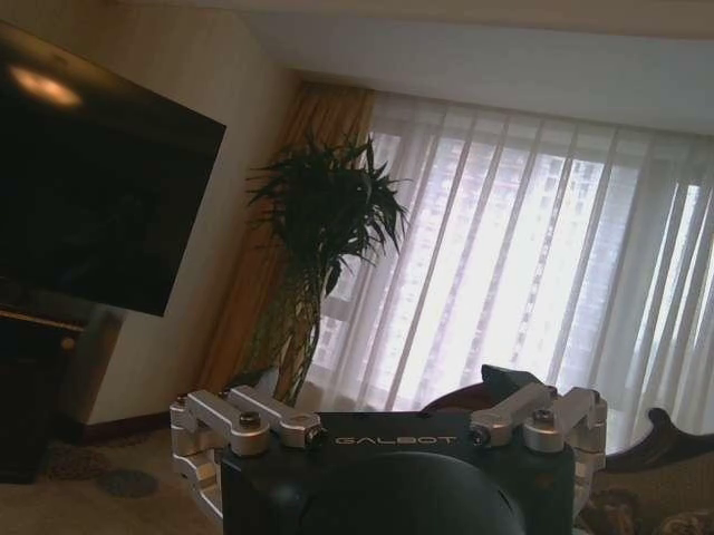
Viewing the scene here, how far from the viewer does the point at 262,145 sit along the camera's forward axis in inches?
105.59

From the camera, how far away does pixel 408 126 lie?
274.7 cm

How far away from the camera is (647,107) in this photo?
6.614ft

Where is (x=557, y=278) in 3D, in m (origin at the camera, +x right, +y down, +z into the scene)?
(1.067, 0.029, 2.343)

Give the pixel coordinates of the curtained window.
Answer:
(523,246)

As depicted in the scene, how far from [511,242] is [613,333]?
690 mm

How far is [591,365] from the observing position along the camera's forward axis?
2.227 metres

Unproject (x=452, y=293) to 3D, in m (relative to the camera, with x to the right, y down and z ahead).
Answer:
(0.534, 0.119, 2.485)

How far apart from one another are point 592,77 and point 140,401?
8.958 ft

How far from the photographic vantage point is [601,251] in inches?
90.63

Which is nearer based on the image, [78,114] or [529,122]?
[78,114]

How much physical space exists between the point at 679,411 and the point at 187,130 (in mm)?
2646

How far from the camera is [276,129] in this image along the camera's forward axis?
275.2 centimetres

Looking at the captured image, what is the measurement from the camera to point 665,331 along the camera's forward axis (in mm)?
2161

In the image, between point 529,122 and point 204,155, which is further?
point 529,122

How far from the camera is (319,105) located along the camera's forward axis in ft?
9.104

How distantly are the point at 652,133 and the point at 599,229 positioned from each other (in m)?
0.578

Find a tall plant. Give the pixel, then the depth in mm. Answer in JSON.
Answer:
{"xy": [324, 224], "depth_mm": 1922}

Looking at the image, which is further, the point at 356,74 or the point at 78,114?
the point at 356,74
